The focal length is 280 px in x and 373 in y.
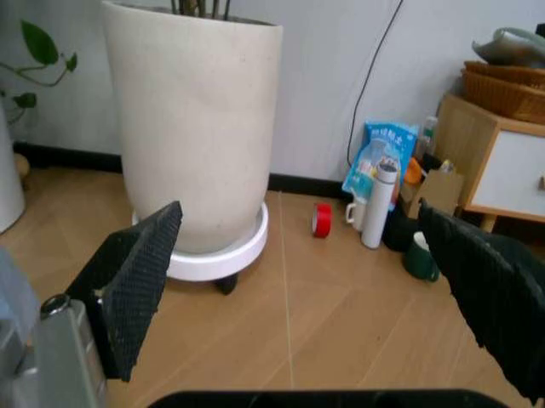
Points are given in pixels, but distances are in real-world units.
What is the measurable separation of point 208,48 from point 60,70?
2.930 ft

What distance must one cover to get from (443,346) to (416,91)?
0.727 m

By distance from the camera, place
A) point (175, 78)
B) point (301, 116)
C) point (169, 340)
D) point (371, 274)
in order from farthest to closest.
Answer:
point (301, 116) > point (371, 274) > point (169, 340) > point (175, 78)

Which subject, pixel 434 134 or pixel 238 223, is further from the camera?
pixel 434 134

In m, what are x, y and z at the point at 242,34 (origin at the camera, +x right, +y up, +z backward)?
(-0.055, 0.250, -0.528)

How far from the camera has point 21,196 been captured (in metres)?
0.907

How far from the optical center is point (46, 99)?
42.50 inches

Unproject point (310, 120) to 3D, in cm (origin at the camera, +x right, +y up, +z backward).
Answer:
(16.2, 26.6, -112.2)

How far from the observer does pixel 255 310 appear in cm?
74.0

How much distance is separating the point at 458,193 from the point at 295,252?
557 mm

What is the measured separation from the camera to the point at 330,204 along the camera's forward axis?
1196mm

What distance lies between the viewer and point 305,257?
92.0 centimetres

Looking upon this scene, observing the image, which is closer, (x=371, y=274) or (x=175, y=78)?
(x=175, y=78)

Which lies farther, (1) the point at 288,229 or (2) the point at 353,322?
(1) the point at 288,229

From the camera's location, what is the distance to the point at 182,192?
24.01 inches

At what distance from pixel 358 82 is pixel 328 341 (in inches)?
29.50

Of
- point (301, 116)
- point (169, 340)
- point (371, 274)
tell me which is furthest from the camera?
point (301, 116)

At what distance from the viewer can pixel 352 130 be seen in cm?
113.5

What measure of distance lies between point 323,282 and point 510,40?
2.567 feet

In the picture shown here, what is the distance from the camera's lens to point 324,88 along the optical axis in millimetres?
1079

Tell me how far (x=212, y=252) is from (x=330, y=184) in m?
0.670

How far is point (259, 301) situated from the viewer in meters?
0.764

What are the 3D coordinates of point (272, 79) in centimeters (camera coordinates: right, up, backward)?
(0.3, 21.9, -62.9)
